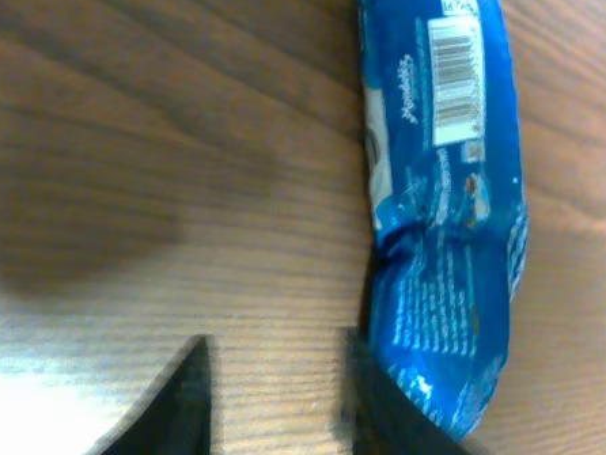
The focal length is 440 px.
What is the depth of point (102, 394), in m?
0.118
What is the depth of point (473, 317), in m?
0.138
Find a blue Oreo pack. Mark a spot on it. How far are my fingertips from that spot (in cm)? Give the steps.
Where the fingertips would meet: at (265, 370), depth ≈ 9.5 cm
Blue Oreo pack: at (443, 140), depth ≈ 13.1 cm
Forward = object depth - fingertip depth = 13.1 - 9.5 = 3.6 cm
Right of the fingertips ≈ 5.3 cm
Down from the fingertips ≈ -5.5 cm
Total distance = √(forward² + right² + down²) = √(3.6² + 5.3² + (-5.5)²) = 8.4 cm
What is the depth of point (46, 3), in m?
0.102
